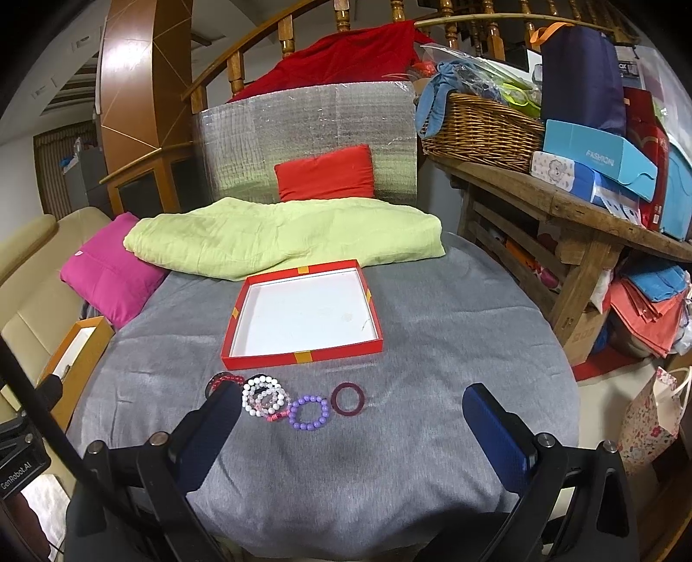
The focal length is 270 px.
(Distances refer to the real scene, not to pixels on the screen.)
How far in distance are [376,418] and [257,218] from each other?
67.7cm

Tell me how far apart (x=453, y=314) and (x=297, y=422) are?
0.342 metres

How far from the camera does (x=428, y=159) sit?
103.5cm

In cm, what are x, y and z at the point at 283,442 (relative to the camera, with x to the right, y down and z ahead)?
(-8.9, 18.2, 31.0)

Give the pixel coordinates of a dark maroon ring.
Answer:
[348,399]

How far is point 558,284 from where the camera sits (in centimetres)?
68.1

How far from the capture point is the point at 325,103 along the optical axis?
870 millimetres

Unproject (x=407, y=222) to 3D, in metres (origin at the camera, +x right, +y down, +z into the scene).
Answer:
(0.144, -0.205, 0.638)

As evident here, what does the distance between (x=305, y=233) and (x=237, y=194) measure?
0.714 m

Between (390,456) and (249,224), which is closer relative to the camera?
(390,456)

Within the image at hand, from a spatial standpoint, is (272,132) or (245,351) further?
(272,132)

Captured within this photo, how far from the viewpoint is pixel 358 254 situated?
0.632 metres

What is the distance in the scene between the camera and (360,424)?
32.5 centimetres

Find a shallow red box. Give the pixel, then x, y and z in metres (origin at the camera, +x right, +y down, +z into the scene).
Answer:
[302,356], at (-0.074, 0.081, 0.405)

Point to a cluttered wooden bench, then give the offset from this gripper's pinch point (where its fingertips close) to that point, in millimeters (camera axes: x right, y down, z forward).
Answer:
(562,203), offset (373, -214, 203)

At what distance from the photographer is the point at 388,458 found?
28.8cm

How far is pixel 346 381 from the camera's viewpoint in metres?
0.381

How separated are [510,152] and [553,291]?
0.459m

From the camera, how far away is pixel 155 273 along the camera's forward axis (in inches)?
25.01

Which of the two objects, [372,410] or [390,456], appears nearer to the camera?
[390,456]

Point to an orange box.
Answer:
(84,346)
